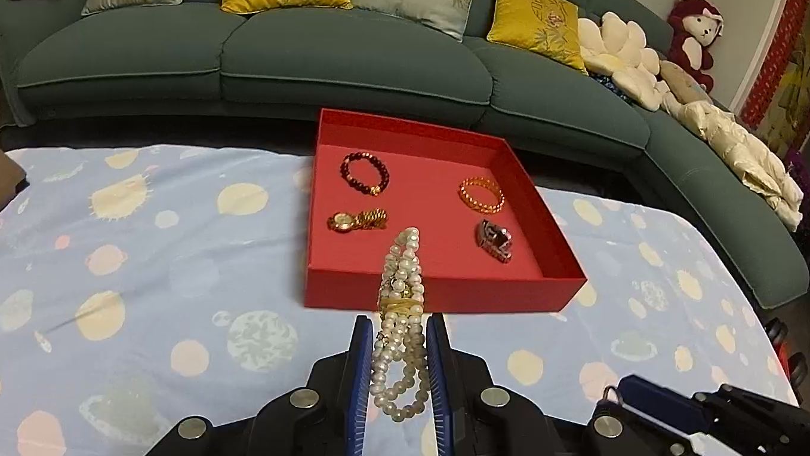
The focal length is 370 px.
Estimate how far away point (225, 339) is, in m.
0.235
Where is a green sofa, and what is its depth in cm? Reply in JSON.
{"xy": [353, 62], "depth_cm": 81.2}
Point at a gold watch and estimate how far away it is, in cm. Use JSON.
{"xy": [357, 220], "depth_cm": 34.4}
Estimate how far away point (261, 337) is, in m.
0.245
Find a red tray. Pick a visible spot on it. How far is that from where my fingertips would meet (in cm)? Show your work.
Where the fingertips would meet: at (401, 332), depth ≈ 13.1 cm
Red tray: at (442, 298), depth ≈ 28.4 cm
Ahead = object depth - fingertip depth = 28.4 - 13.1 = 15.3 cm
Right of the fingertips ≈ 3.2 cm
Down from the fingertips ≈ 1.4 cm
Straight-line distance = √(ahead² + right² + down²) = √(15.3² + 3.2² + 1.4²) = 15.7 cm
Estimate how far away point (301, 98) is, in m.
0.827
